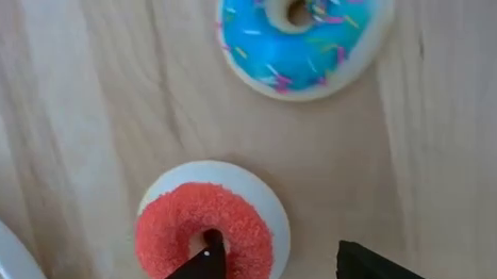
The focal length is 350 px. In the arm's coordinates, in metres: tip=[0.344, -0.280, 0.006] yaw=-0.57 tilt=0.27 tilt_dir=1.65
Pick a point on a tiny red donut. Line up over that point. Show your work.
Tiny red donut: pixel (199, 208)
Where the gripper would land: (278, 250)
Offset right in the picture ~ -0.024 m
Offset up in the picture ~ 0.013 m
Picture right, in the arm's axes = (cos(yaw), sin(yaw)) = (cos(-0.57), sin(-0.57)) = (0.842, -0.540)
Picture up, in the arm's axes = (-sin(yaw), cos(yaw)) = (0.540, 0.842)
Move = offset right * picture right + offset up * picture up = -0.024 * (0.842, -0.540) + 0.013 * (0.540, 0.842) = (-0.013, 0.024) m
Target = tip + move = (0.344, -0.280) + (-0.013, 0.024) = (0.331, -0.256) m
Length of the move = sqrt((-0.013)**2 + 0.024**2) = 0.027 m
Already lined up (within 0.02 m)? 0.027 >= 0.02, so no
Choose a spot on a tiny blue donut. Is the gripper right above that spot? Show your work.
Tiny blue donut: pixel (297, 61)
Where the gripper would land: (278, 250)
Offset right in the picture ~ 0.006 m
Offset up in the picture ~ 0.056 m
Picture right, in the arm's axes = (cos(yaw), sin(yaw)) = (cos(-0.57), sin(-0.57)) = (0.842, -0.540)
Picture up, in the arm's axes = (-sin(yaw), cos(yaw)) = (0.540, 0.842)
Move = offset right * picture right + offset up * picture up = 0.006 * (0.842, -0.540) + 0.056 * (0.540, 0.842) = (0.035, 0.044) m
Target = tip + move = (0.344, -0.280) + (0.035, 0.044) = (0.379, -0.236) m
Length of the move = sqrt(0.035**2 + 0.044**2) = 0.056 m
Lined up (within 0.02 m)? 0.056 >= 0.02, so no
